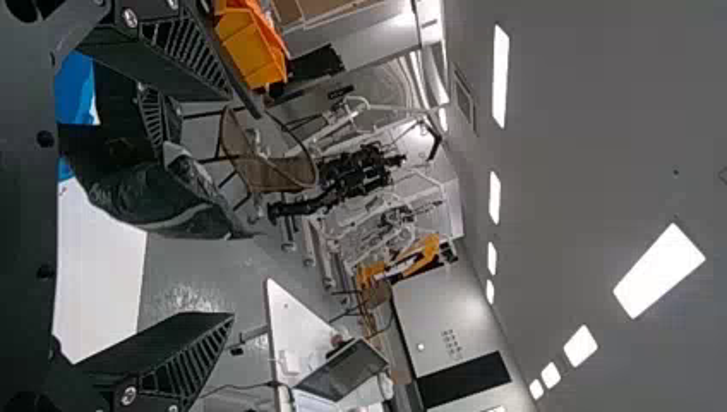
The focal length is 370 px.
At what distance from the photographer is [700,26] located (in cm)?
177.7

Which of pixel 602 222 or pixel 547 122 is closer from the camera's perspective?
pixel 602 222

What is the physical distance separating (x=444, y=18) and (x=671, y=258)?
14.117 ft

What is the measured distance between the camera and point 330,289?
471.6 centimetres

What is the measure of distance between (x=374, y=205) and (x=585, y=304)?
2901mm

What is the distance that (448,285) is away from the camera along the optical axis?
27.644 ft

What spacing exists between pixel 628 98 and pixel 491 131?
270.4cm

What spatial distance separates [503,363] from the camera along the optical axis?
8.309 m

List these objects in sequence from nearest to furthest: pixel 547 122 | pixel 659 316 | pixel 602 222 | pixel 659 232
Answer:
pixel 659 232
pixel 659 316
pixel 602 222
pixel 547 122

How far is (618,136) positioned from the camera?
103.43 inches

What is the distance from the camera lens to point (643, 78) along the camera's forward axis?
7.256 ft

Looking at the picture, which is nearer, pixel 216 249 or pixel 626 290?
pixel 216 249

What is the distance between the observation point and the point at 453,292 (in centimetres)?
841.3

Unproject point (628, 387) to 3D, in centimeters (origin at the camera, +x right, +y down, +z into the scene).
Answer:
(267.8, 189.2, 381.5)

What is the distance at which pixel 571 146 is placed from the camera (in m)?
3.286

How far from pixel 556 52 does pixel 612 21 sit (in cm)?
70.7

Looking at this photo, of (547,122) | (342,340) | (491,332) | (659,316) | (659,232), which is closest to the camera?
(342,340)

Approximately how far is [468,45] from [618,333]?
3.711 meters

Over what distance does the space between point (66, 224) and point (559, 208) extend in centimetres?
422.7

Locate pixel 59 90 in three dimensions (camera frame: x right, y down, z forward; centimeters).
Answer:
(-39.0, -14.4, 46.5)

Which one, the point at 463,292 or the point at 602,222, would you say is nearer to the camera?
the point at 602,222

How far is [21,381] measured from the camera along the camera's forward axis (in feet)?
0.269

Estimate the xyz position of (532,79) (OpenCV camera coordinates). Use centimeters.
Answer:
(156.2, -119.2, 355.0)
